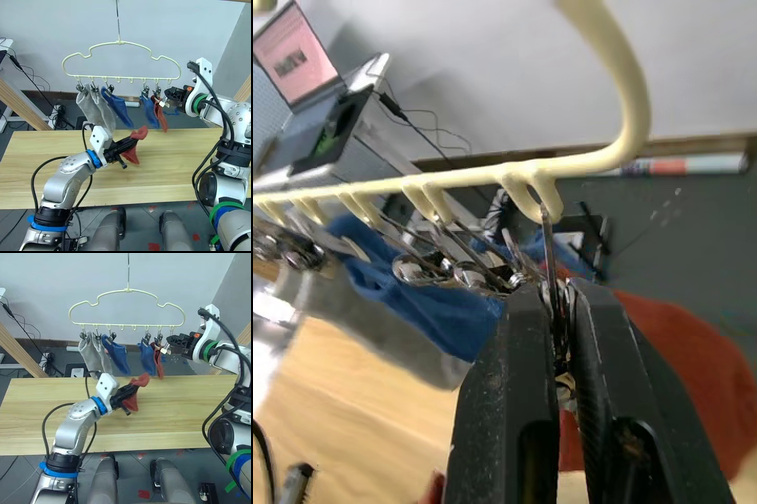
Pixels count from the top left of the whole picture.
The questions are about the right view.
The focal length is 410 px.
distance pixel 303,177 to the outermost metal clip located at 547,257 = 42.5 inches
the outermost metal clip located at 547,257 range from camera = 4.0 inches
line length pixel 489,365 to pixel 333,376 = 20.3 inches
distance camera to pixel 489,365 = 2.8 inches
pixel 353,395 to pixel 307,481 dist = 9.8 inches
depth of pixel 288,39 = 44.2 inches
